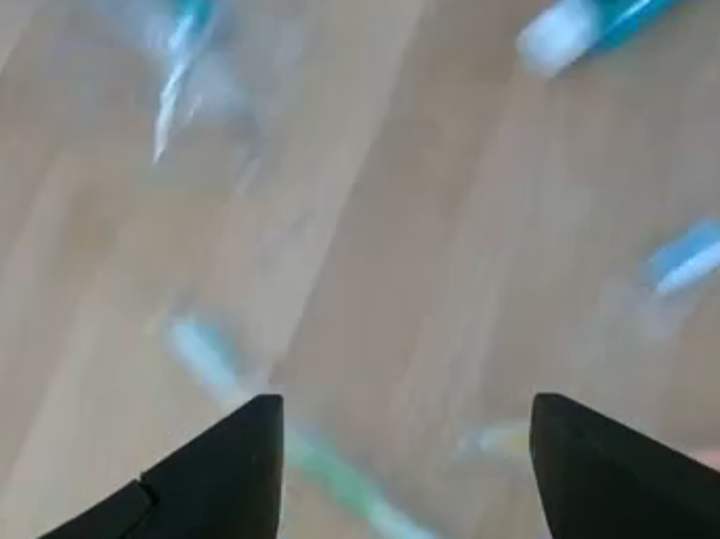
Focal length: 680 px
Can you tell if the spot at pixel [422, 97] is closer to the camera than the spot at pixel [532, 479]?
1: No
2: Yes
1
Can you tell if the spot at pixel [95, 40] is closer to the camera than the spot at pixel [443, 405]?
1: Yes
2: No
2
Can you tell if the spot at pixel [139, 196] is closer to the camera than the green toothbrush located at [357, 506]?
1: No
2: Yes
1
